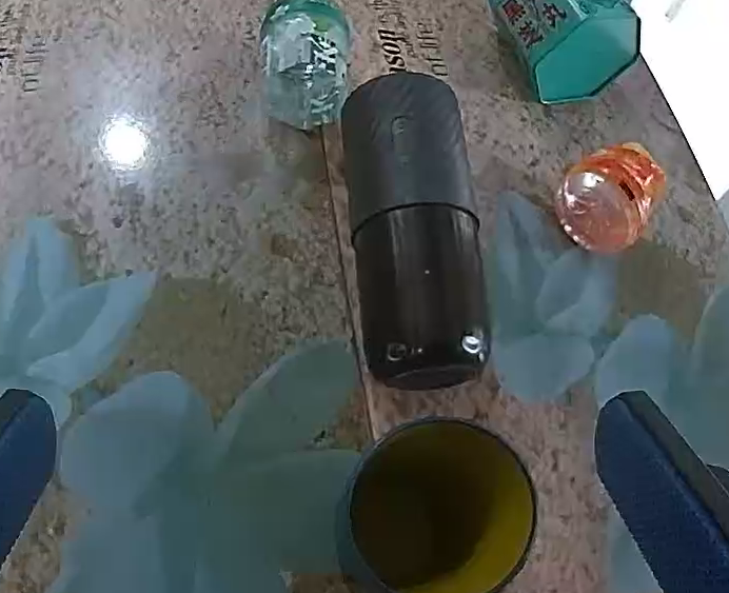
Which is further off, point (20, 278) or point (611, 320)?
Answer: Probably point (611, 320).
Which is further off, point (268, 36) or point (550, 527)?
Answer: Probably point (268, 36).
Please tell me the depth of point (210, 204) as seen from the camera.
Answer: Roughly 39.9 centimetres from the viewpoint.
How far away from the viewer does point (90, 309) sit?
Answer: Maybe 35.5 centimetres.
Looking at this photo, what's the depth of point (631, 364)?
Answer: Looks like 40.3 centimetres.
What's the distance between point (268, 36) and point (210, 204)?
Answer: Best guess: 12.1 centimetres.
